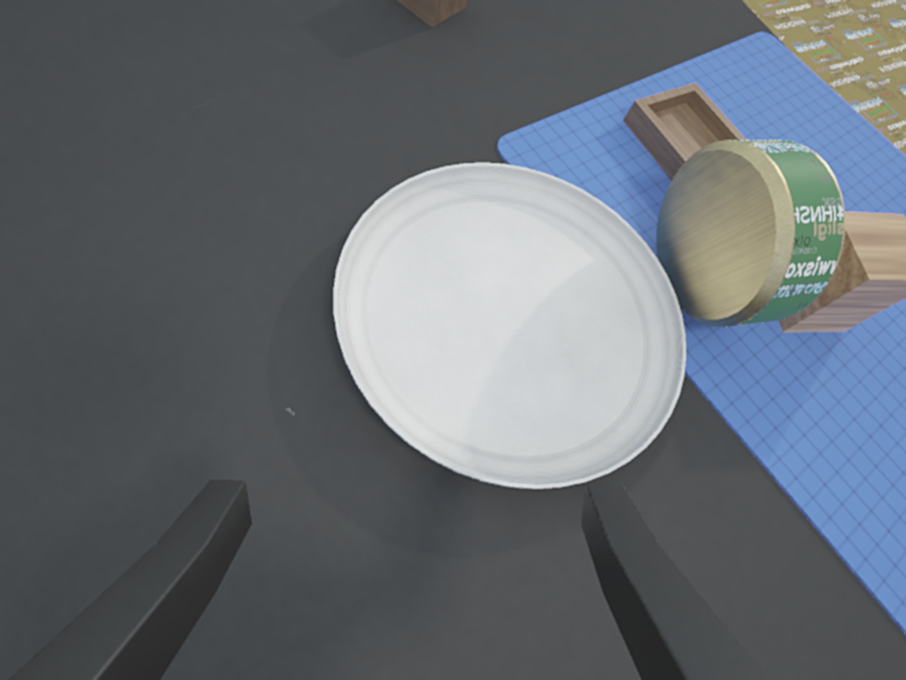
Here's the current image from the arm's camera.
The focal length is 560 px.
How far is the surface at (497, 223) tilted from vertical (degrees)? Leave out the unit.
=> 90
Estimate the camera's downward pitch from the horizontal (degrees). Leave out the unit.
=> 62
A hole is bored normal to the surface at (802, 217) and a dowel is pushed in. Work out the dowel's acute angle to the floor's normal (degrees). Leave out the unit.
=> 27
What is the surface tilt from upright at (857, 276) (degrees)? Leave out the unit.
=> 0
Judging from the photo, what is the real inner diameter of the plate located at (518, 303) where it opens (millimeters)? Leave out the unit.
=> 163
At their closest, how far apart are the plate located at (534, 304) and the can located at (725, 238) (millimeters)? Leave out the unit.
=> 6
